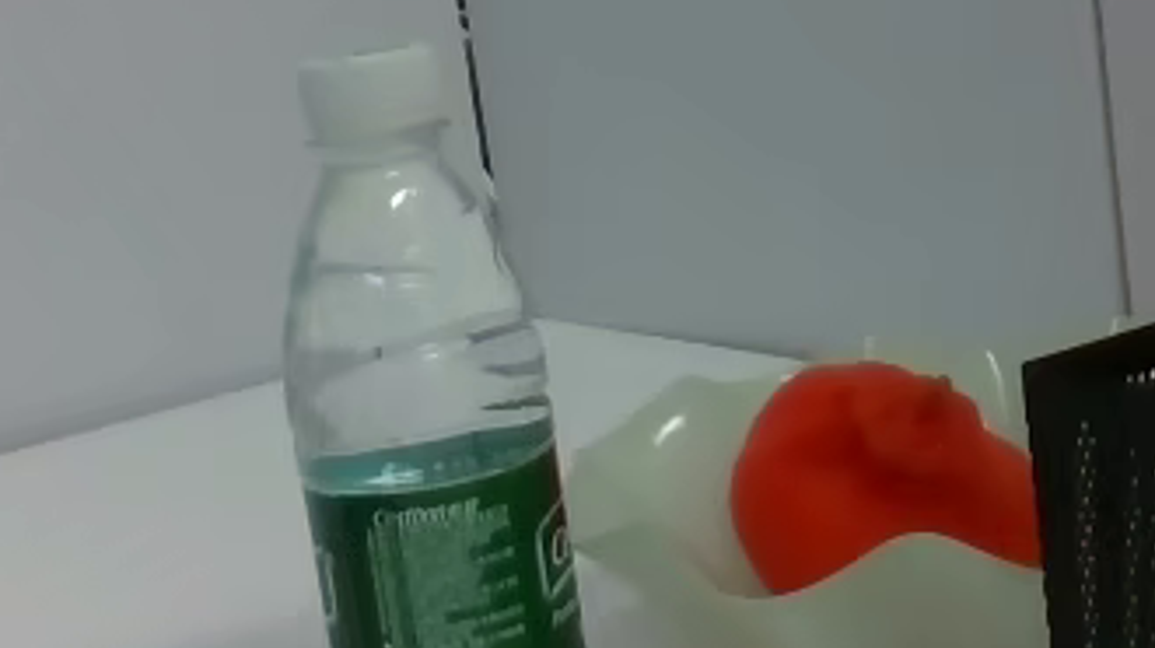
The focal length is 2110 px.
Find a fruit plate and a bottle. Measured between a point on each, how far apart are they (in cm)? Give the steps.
Fruit plate: pixel (922, 646), depth ~ 47.3 cm
Bottle: pixel (418, 355), depth ~ 47.0 cm
Offset across the image ~ 12.9 cm
Depth offset = 47.3 - 47.0 = 0.3 cm
Distance = sqrt(offset across the image**2 + depth offset**2) = sqrt(12.9**2 + 0.3**2) = 12.9 cm
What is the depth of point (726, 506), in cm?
59.6
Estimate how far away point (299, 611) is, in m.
0.662
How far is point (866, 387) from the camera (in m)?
0.565
